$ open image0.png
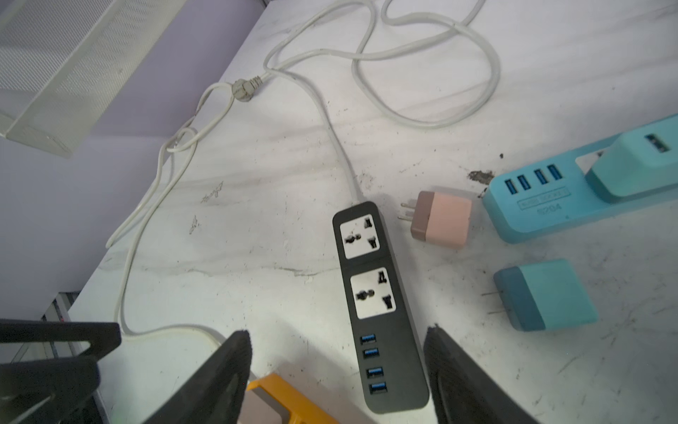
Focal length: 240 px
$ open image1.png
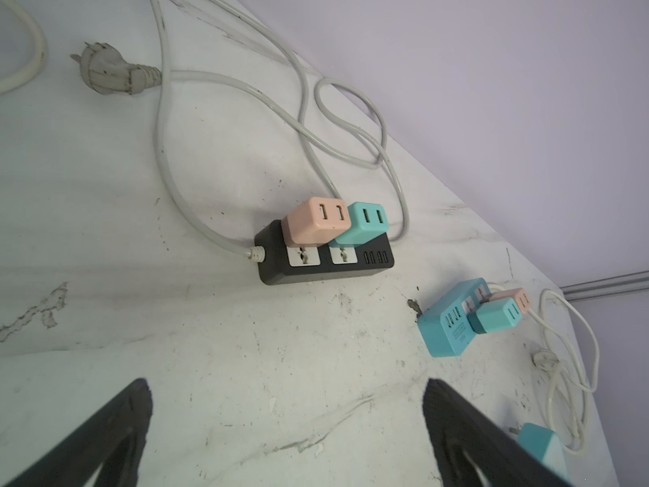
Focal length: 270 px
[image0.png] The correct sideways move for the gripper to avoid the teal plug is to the left.
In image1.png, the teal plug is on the right.
